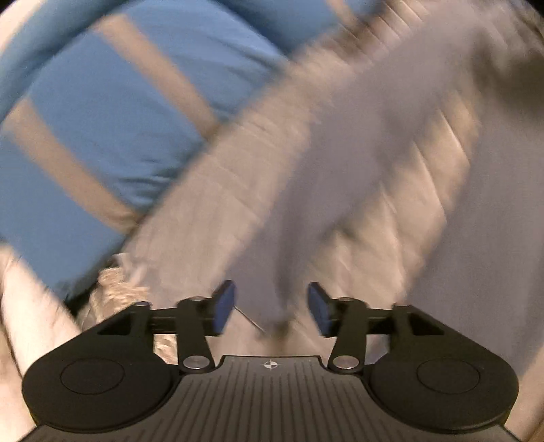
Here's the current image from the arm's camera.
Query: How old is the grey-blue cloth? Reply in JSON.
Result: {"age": null, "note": "can't tell from the photo"}
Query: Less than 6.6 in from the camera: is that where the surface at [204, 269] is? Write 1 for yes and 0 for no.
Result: 0
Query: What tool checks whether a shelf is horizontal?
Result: A spirit level
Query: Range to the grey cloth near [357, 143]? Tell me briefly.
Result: Estimated at 10.7 in.
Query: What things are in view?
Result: Blue striped item, grey-blue cloth, patterned fabric, beige surface, black gripper
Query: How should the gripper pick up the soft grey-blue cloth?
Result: Pinch a fold and lift slowly
